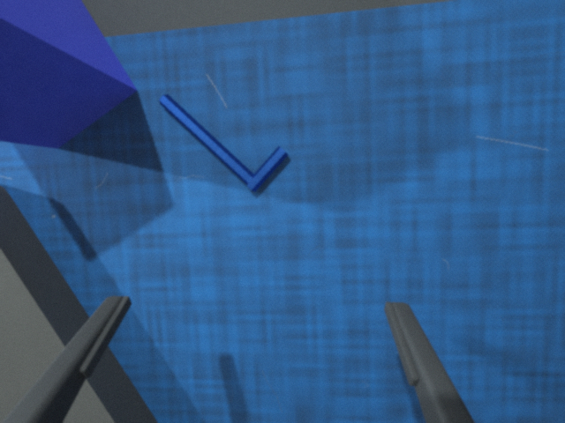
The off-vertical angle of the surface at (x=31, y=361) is 90 degrees.
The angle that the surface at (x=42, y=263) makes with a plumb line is 0 degrees.
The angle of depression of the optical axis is 82 degrees.
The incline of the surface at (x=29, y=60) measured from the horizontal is 90 degrees.
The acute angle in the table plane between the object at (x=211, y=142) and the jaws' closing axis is 42 degrees.
